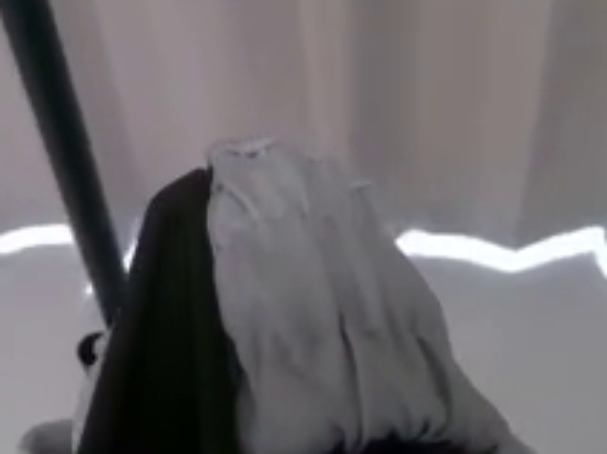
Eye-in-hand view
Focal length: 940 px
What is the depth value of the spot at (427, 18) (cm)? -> Maybe 120.7 centimetres.
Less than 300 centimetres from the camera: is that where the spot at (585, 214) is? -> yes
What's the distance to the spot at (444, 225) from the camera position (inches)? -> Around 59.1 inches.
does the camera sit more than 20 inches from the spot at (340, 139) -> yes
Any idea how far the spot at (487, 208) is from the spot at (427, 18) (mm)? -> 368 millimetres
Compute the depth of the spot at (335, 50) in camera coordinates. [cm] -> Roughly 120.5 centimetres from the viewpoint.
